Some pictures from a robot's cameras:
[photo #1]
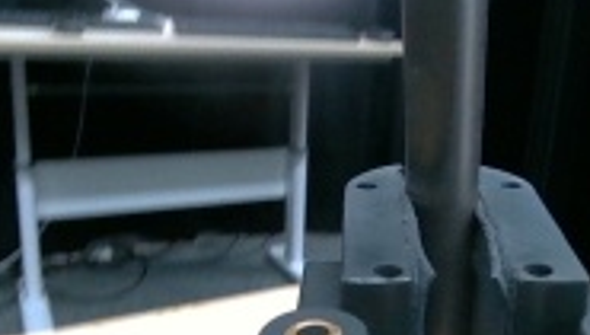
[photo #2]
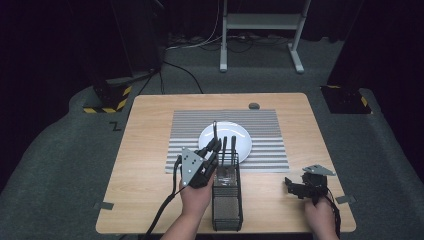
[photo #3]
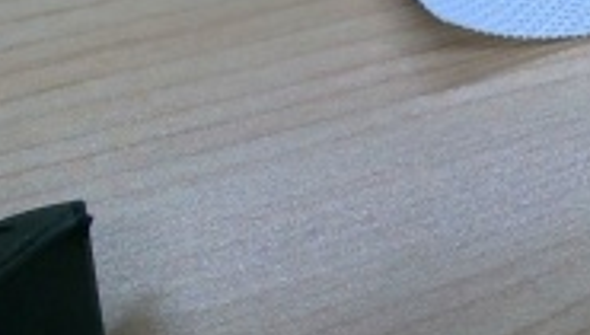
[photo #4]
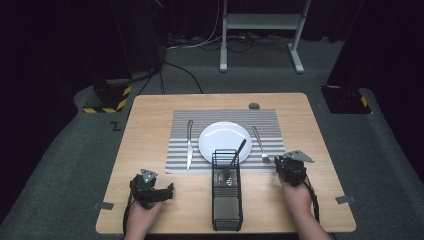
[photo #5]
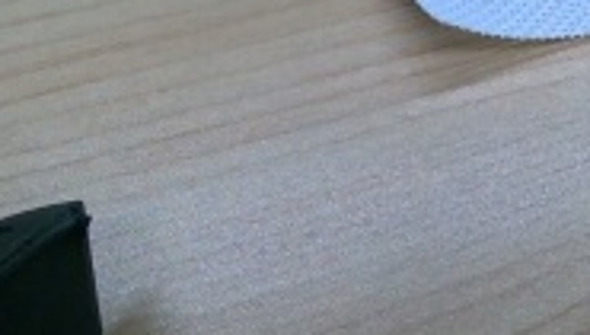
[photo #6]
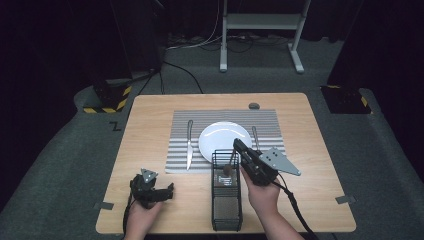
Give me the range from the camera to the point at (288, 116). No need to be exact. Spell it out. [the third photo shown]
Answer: twelve centimetres
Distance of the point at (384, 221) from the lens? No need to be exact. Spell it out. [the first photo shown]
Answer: nine centimetres
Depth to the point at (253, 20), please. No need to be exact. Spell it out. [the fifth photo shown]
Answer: thirteen centimetres
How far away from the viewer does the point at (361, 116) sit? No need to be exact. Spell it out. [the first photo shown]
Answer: two hundred thirty-six centimetres
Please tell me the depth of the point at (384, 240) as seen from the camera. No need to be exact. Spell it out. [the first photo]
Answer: eight centimetres
